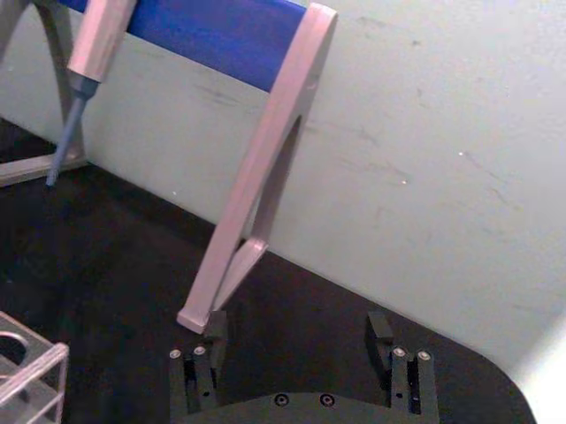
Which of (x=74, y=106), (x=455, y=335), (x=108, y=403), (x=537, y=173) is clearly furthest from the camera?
(x=455, y=335)

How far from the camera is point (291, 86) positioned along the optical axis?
25.7 centimetres

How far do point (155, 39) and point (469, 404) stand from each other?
44.7 centimetres

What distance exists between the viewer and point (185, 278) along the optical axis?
0.36 meters

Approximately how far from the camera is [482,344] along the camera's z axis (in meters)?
0.42

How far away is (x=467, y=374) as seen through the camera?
383 mm

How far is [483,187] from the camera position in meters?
0.37

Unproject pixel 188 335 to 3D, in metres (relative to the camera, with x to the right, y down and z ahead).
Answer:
(-0.079, 0.106, 0.299)

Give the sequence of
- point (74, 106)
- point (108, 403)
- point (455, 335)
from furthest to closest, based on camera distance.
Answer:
point (455, 335) → point (74, 106) → point (108, 403)

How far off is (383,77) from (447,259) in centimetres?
21.8

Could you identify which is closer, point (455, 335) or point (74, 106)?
point (74, 106)

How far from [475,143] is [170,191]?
0.38 metres

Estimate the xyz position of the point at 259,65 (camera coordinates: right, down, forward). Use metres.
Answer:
(-0.016, -0.112, 0.266)

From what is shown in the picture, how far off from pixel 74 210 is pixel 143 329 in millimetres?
185

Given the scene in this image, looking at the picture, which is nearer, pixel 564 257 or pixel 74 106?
pixel 74 106

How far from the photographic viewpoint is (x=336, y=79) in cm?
37.0

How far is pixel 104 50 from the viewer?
272 mm

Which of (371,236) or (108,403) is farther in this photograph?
(371,236)

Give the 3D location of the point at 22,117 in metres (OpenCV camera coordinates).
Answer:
(-0.387, -0.143, 0.516)

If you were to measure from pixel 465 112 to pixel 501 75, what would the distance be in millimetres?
44

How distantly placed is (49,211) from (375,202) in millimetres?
362

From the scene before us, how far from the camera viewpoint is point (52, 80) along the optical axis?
48.2 cm

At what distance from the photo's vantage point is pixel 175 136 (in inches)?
17.74
